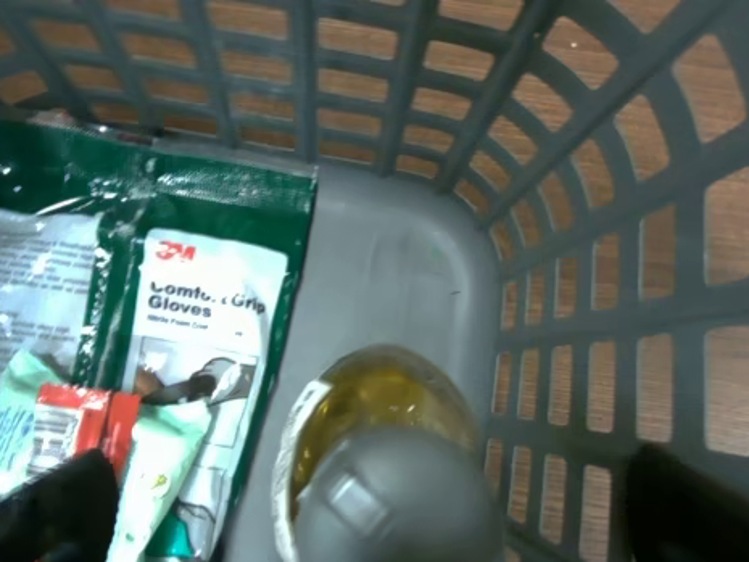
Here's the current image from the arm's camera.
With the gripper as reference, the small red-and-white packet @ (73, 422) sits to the left.
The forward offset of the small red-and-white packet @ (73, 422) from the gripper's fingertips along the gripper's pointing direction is 2.8 inches.
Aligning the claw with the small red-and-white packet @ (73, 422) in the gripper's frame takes 4.1 inches to the left and 1.9 inches down.
